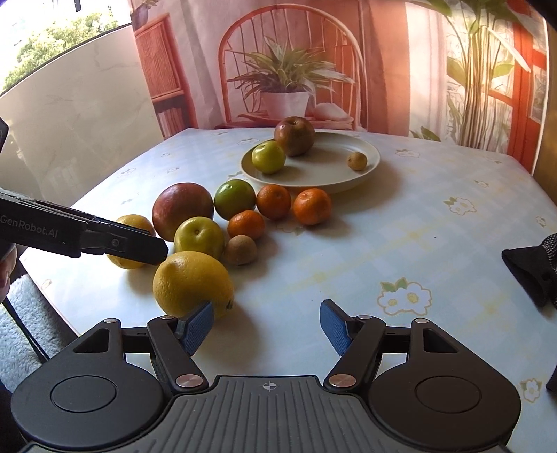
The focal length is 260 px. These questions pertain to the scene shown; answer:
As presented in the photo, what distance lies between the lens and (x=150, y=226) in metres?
0.26

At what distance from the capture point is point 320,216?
0.25m

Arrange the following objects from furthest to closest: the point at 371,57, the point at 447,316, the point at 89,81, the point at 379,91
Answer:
the point at 89,81 → the point at 379,91 → the point at 371,57 → the point at 447,316

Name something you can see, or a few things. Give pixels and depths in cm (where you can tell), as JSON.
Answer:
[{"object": "beige plate", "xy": [323, 174], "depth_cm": 33.8}, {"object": "black glove", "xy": [532, 268]}]

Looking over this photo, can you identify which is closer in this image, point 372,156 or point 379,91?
point 372,156

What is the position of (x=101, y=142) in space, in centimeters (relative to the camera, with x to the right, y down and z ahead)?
(-71.9, -44.1, 90.6)

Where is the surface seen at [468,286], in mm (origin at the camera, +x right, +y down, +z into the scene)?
(172, 37, 172)

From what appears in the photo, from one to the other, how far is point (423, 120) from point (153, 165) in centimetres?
63.5

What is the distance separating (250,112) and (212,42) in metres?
0.25

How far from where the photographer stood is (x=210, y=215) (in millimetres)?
263

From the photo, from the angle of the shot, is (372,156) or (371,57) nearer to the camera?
(372,156)

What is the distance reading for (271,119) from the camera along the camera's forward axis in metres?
0.67

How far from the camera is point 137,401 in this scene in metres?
0.05

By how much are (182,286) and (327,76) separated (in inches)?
23.73

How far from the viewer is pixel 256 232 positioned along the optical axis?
0.25 meters

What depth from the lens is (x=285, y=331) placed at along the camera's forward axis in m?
0.18

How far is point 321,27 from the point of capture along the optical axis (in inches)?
17.24

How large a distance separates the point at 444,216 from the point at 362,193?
0.341 feet
